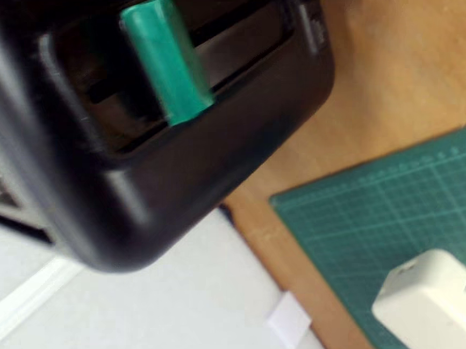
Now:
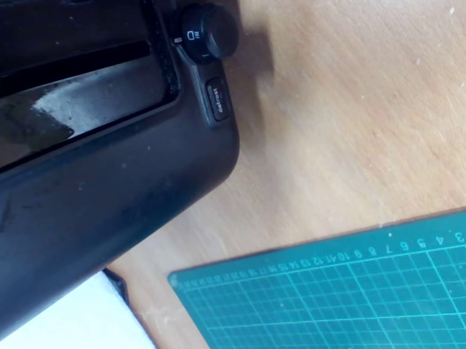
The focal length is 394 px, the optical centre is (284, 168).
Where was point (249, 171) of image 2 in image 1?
[340, 94]
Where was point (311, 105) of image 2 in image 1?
[395, 25]
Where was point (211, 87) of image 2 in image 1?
[315, 21]
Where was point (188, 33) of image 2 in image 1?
out of view
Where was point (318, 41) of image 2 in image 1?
out of view
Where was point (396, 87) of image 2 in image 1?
out of view
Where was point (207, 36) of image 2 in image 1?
out of view
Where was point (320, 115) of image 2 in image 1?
[404, 32]
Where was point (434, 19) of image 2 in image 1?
out of view
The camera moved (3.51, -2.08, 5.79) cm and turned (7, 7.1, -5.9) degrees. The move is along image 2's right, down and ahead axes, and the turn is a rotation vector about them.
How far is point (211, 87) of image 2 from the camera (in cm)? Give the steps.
Same point in image 1: (315, 21)
Lens distortion: small
With the camera's turn undone = (315, 21) rotated by (-7, -7.1, 5.9) degrees = (278, 75)
Shift in x = 278 − 211 = 67 px
Pixels from centre = 278 − 284 = -6 px
Depth = (focal length × move right − pixels from centre × move ahead) / shift = (394 × 3.51 − (-6) × 5.79) / 67 = (1382.94 − (-34.74)) / 67 = 1417.68 / 67 = 21.2 cm
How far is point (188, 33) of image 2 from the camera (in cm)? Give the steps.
Same point in image 1: out of view, so can't triangulate
Estimated depth ≈ 19.7 cm
